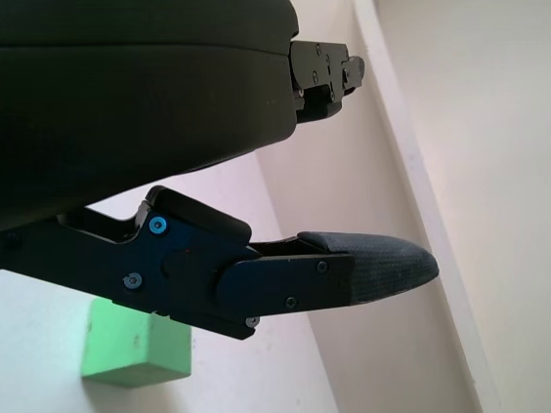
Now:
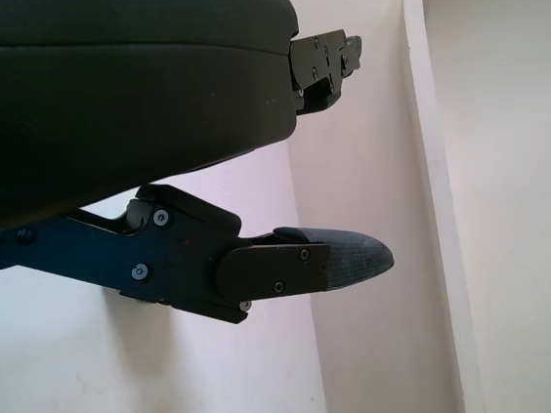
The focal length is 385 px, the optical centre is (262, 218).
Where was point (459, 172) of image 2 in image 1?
[434, 158]
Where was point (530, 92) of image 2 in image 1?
[492, 69]
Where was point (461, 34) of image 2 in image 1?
[416, 19]
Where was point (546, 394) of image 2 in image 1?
[546, 362]
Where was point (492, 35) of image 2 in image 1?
[447, 17]
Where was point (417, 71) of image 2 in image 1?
[378, 72]
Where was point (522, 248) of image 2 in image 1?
[505, 225]
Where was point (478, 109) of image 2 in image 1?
[443, 93]
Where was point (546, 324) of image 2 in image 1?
[538, 296]
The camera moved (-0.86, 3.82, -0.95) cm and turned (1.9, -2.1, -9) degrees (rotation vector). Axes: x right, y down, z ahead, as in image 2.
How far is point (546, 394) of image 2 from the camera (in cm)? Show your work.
In image 1: (546, 362)
Lens distortion: small
With the camera's turn undone = (546, 362) rotated by (-1.9, 2.1, 9) degrees = (544, 427)
Shift in y = 427 - 394 = 33 px
Pixels from centre = 427 - 218 = 209 px
Depth = (focal length * move down - pixels from centre * move ahead) / shift = (385 * 3.82 - 209 * (-0.95)) / 33 = (1470.7 - (-198.55)) / 33 = 1669.25 / 33 = 50.6 cm
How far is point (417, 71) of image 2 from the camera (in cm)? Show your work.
In image 1: (378, 72)
Lens distortion: small
With the camera's turn undone = (378, 72) rotated by (-1.9, 2.1, 9) degrees = (413, 106)
Shift in y = 106 - 71 = 35 px
Pixels from centre = 106 - 218 = -112 px
Depth = (focal length * move down - pixels from centre * move ahead) / shift = (385 * 3.82 - (-112) * (-0.95)) / 35 = (1470.7 - 106.4) / 35 = 1364.3 / 35 = 39.0 cm
